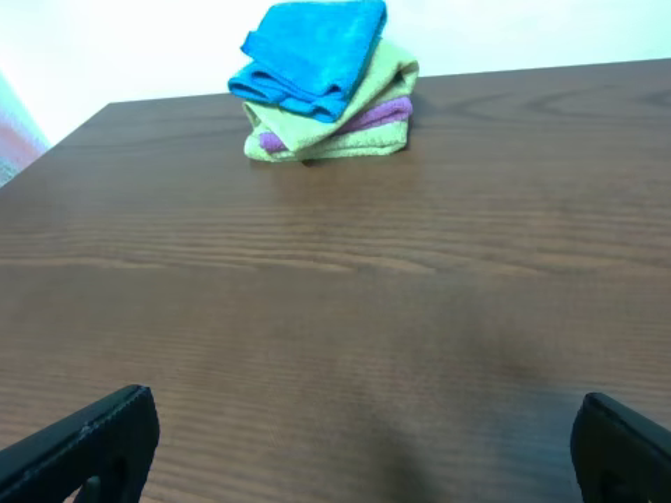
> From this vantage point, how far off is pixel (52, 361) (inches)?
Approx. 12.9 inches
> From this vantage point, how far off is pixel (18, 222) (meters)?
Approx. 0.485 meters
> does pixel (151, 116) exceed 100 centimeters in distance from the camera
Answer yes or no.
No
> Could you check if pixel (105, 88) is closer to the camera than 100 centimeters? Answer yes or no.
Yes
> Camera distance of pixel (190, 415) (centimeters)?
Approx. 27.2 centimeters
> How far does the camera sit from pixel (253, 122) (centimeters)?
Approx. 45.2 centimeters
